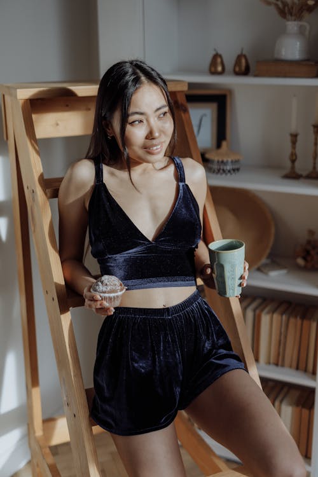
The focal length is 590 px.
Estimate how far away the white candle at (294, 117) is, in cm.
213.7
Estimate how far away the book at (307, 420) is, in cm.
227.7
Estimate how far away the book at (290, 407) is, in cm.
230.7
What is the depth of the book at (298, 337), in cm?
224.6
